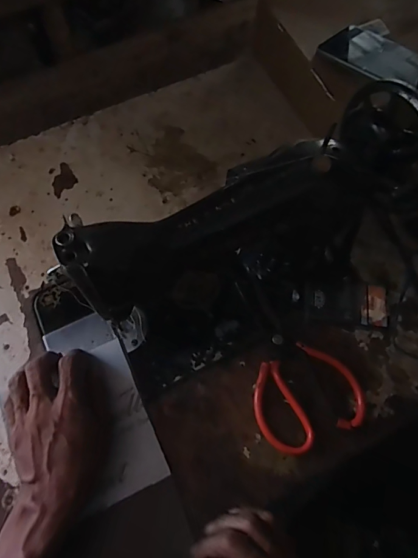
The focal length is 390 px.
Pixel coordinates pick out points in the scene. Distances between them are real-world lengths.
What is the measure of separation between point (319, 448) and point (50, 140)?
54.3cm

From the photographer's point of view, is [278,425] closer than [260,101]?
Yes

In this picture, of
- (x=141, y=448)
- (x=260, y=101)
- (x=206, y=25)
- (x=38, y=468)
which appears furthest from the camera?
(x=206, y=25)

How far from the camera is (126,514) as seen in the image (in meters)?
0.39

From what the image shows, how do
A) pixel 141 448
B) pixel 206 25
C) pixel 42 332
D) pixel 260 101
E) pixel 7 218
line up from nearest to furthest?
pixel 141 448
pixel 42 332
pixel 7 218
pixel 260 101
pixel 206 25

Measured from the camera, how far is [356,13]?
1.813 ft

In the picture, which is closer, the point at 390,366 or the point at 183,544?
the point at 183,544

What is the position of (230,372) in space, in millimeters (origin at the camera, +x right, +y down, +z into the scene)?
(25, 106, 451)

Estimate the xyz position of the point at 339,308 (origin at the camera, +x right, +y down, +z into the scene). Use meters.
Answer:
(0.152, 0.033, 0.455)

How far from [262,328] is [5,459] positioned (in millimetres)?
308

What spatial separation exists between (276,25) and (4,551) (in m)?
0.67

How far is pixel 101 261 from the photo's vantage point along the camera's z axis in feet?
1.06

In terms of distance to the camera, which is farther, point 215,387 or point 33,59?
point 33,59

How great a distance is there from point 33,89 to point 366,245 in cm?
58.1

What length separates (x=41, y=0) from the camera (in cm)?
52.6

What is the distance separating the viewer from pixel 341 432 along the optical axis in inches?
16.29

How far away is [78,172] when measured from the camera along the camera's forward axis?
0.56 metres

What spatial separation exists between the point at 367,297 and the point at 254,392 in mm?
172

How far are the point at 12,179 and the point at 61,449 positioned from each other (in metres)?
0.38

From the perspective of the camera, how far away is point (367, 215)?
1.639ft

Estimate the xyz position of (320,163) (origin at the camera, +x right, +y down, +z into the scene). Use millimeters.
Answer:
(94, -98, 327)

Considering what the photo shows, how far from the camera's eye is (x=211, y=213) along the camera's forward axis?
1.098 feet

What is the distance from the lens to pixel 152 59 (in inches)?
26.08
